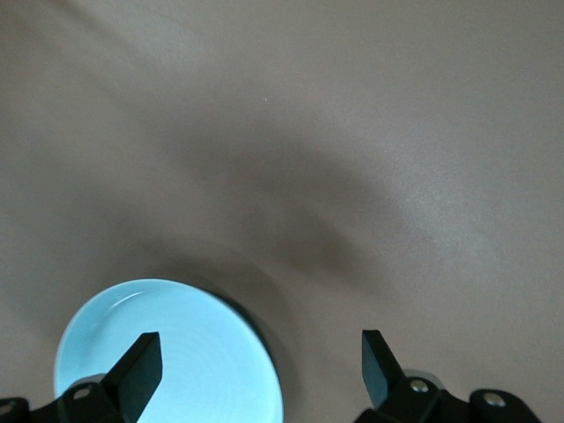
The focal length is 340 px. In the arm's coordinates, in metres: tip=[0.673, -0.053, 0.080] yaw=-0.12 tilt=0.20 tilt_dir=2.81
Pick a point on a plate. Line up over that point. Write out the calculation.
Plate: at (220, 378)
Where the gripper would land: (289, 289)
Error right in the image ≈ -0.052 m
Error up in the image ≈ -0.070 m
Image right, in the arm's axes = (cos(yaw), sin(yaw)) = (cos(-0.12), sin(-0.12)) = (0.993, -0.120)
Image up, in the arm's axes = (-sin(yaw), cos(yaw)) = (0.120, 0.993)
Move = error right · image right + error up · image up = -0.052 · (0.993, -0.120) + (-0.070) · (0.120, 0.993) = (-0.060, -0.063) m
Goal = tip + move = (0.673, -0.053) + (-0.060, -0.063) = (0.613, -0.116) m
Length of the move = √((-0.060)² + (-0.063)²) = 0.087 m
Lined up before moving (within 0.02 m)? 0.087 ≥ 0.02, so no
